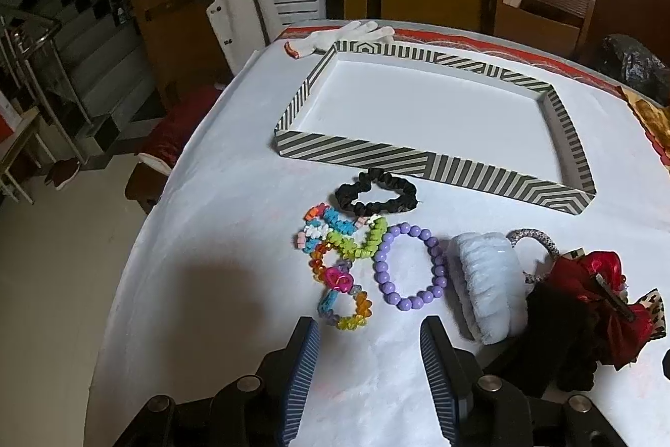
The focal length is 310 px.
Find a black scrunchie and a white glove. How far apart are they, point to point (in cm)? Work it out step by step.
Black scrunchie: pixel (346, 194), depth ≈ 25.9 cm
White glove: pixel (318, 41), depth ≈ 43.2 cm
Gap in the image plane ≈ 30.4 cm
Depth gap = 43.2 - 25.9 = 17.3 cm
Total distance = sqrt(gap in the image plane^2 + depth gap^2) = sqrt(30.4^2 + 17.3^2) = 35.0 cm
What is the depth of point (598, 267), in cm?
20.9
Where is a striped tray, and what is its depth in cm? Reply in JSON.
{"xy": [467, 173], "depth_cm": 27.3}
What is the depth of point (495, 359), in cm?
19.3
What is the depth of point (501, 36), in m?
0.764
